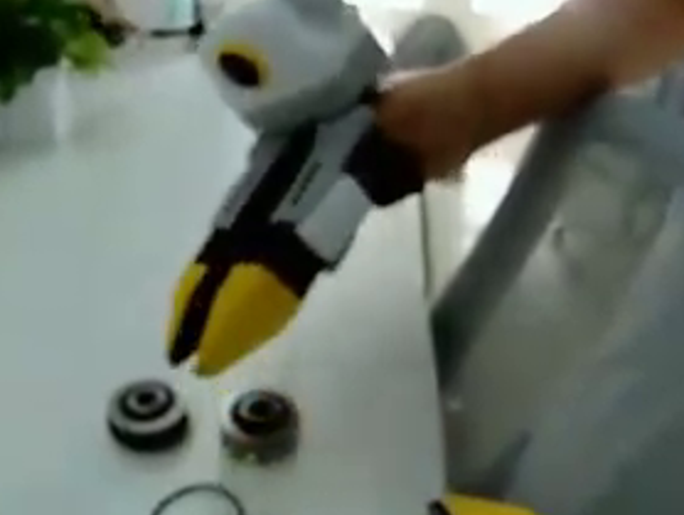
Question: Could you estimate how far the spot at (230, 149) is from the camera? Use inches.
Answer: About 28.0 in.

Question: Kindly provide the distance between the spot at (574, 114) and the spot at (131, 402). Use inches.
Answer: About 12.4 in.

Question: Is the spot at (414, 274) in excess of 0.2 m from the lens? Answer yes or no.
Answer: Yes.

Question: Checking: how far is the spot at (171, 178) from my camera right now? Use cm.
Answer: About 60.2 cm.

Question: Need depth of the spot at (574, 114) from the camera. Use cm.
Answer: About 30.7 cm.

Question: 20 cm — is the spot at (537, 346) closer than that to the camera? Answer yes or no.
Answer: No.

